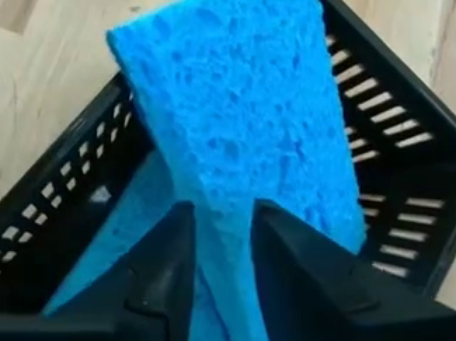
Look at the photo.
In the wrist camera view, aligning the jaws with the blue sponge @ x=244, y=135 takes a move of 0.004 metres right and 0.020 metres up.
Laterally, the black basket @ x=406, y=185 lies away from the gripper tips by 0.062 metres right.
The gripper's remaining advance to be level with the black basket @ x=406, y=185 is 0.038 metres.
